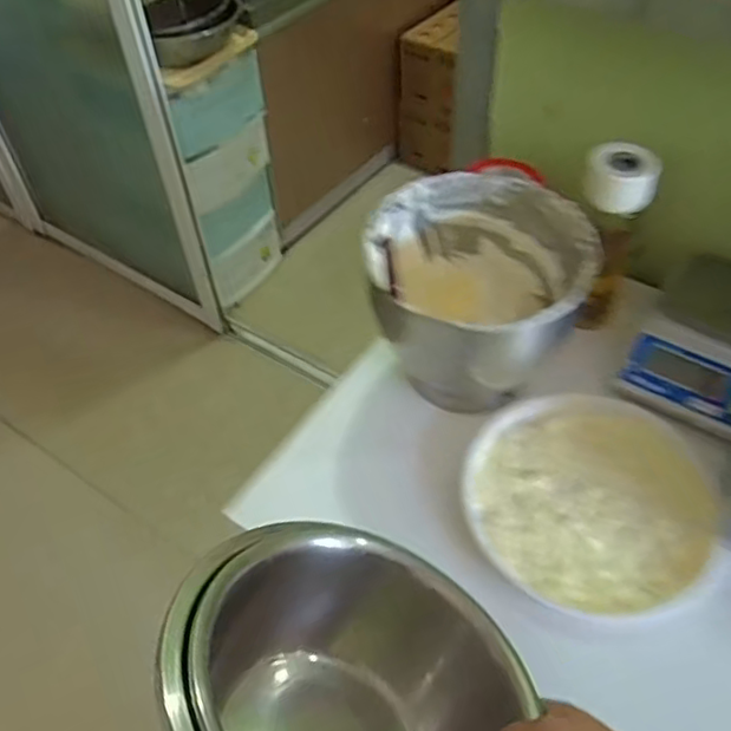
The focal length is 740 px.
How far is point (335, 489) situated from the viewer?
0.870 meters

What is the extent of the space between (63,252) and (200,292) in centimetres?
80.0

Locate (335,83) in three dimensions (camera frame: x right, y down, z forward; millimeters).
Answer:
(-92, -897, 2322)

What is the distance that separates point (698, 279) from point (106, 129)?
5.608 feet

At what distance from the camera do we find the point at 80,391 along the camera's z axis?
2.117 metres

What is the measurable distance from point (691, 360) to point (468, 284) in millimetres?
288

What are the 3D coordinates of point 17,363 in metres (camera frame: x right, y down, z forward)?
(-1.090, -0.010, 2.325)

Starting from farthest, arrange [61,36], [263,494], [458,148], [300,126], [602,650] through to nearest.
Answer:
[300,126], [61,36], [458,148], [263,494], [602,650]

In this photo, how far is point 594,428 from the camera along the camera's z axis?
0.893 m

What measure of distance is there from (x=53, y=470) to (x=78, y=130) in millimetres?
966

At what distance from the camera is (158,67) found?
1515 mm

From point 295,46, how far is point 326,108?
21.9 centimetres

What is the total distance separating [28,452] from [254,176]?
0.932 m

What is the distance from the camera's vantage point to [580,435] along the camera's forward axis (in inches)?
35.23

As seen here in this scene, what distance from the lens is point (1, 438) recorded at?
6.452ft

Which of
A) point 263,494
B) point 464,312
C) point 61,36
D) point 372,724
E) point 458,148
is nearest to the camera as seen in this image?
point 372,724

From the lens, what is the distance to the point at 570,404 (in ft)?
2.913

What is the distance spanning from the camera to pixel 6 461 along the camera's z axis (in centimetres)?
191.1

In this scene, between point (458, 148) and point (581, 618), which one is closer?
point (581, 618)

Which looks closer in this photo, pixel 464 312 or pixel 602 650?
pixel 602 650

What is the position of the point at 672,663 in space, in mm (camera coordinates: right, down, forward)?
(299, 289, 719)

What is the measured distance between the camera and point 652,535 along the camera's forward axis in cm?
78.8
